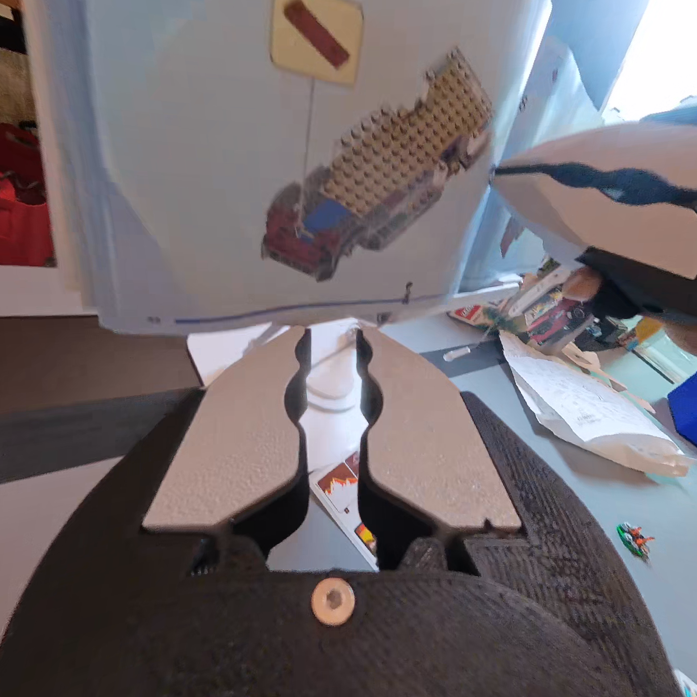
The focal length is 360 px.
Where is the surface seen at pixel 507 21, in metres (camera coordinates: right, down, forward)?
(0.056, -0.116, 0.133)

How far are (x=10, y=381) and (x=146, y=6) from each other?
253mm

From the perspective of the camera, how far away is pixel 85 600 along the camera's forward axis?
50mm

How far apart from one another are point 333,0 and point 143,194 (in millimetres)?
70

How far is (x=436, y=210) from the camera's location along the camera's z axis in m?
0.161

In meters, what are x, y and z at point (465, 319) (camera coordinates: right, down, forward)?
(0.191, -0.047, 0.603)

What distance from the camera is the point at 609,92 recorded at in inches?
11.56

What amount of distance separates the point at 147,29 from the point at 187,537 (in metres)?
0.101

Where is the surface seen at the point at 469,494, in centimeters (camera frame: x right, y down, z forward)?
(2.3, 2.8, 6.9)

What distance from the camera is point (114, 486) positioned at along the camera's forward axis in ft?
0.220

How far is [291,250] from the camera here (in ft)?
0.407

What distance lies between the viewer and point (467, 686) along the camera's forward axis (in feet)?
0.139

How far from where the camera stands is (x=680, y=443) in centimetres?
71.4

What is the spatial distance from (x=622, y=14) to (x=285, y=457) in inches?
13.87

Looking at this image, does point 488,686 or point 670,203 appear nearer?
point 488,686

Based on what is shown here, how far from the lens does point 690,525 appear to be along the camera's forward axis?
46.6 cm

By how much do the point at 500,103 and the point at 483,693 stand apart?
18.7 centimetres

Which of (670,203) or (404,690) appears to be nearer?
(404,690)

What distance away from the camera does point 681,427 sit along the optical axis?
75.8cm

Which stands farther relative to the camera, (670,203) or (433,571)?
(670,203)

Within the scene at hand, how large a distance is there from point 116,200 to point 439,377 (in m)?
0.097
